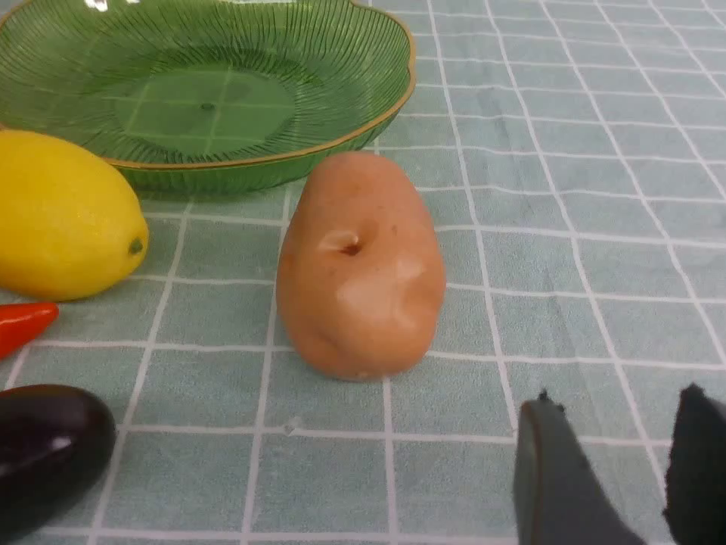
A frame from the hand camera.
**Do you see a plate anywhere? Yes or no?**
yes

